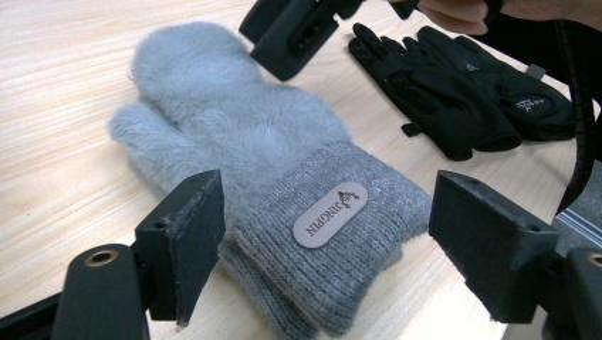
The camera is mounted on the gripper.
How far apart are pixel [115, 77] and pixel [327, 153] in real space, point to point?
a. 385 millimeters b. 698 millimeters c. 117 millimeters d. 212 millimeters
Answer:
d
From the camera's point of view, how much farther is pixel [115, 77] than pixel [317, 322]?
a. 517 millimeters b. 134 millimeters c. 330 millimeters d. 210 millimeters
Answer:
b
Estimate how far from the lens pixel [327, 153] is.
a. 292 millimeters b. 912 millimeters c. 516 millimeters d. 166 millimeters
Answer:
d
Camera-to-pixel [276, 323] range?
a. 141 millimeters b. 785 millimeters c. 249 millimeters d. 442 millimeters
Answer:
a
